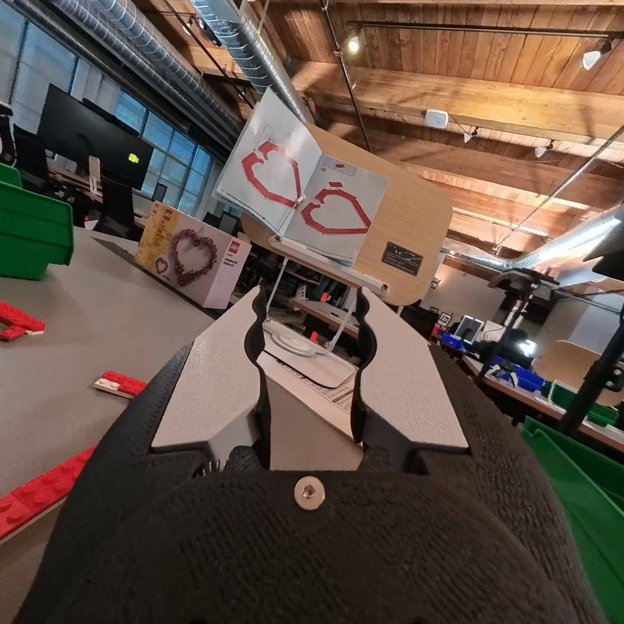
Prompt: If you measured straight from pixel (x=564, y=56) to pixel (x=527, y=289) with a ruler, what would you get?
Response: 2.53 meters

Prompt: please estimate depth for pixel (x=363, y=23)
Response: 2.68 meters

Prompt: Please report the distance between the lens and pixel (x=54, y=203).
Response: 0.29 meters

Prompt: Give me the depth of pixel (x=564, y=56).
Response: 2.26 meters

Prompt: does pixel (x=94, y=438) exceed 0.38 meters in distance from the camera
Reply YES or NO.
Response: NO

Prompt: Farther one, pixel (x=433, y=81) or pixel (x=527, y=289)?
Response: Pixel (x=433, y=81)

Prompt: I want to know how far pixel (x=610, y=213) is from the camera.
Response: 2.80 meters

